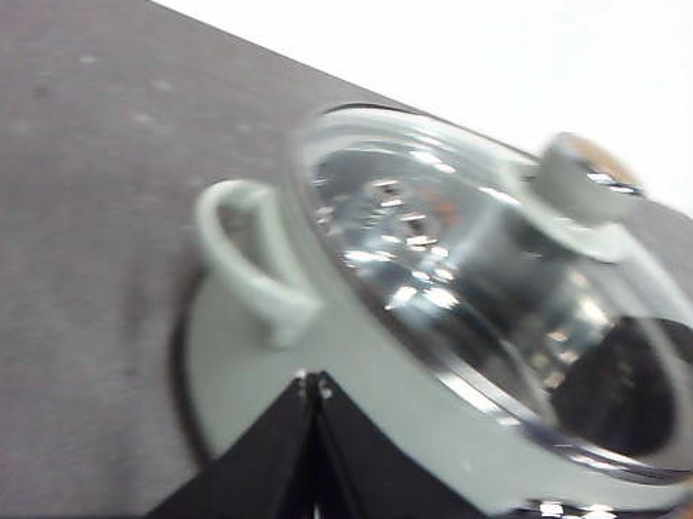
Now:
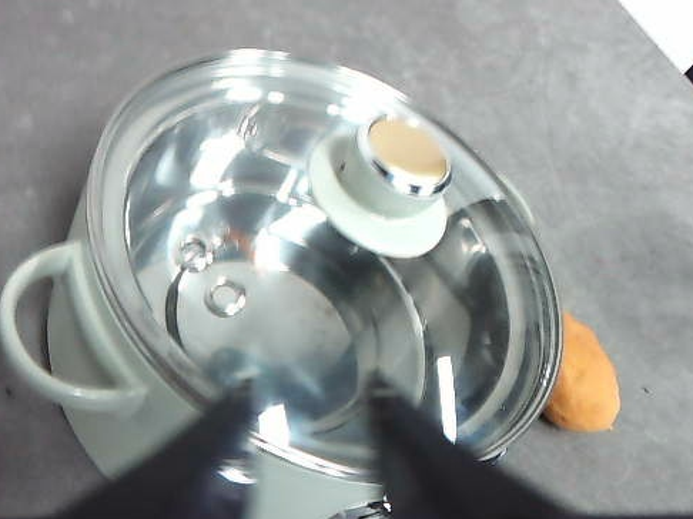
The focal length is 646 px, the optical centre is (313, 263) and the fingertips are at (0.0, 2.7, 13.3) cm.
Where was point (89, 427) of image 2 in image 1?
[216, 381]
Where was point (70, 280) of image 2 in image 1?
[258, 216]
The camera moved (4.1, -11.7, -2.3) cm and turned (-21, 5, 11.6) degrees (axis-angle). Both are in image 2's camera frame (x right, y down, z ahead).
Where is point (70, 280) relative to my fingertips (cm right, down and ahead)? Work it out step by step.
Same point in image 1: (258, 216)
Lens distortion: small
With the camera's turn undone = (258, 216) rotated by (21, -5, -11.6) degrees = (157, -21)
Disparity in y = -21 - 280 = -301 px
Pixels from centre = -21 - 263 = -284 px
Depth = (focal length * move down - pixels from centre * move ahead) / disparity = (646 * (-11.7) - (-284) * (-2.3)) / (-301) = (-7558.2 - 653.2) / (-301) = -8211.4 / (-301) = 27.3 cm
Right of the camera = (x - centre x) * depth / focal length = (70 - 313) * 27.3 / 646 = -10.3 cm
Down from the camera = (y - centre y) * depth / focal length = (280 - 263) * 27.3 / 646 = 0.7 cm
Offset = (right, down, depth) - fingertips = (-10.3, 0.7, 27.3) - (0.0, 2.7, 13.3) = (-10.3, -2.0, 14.0) cm
Would closing now pinch that exact spot? no
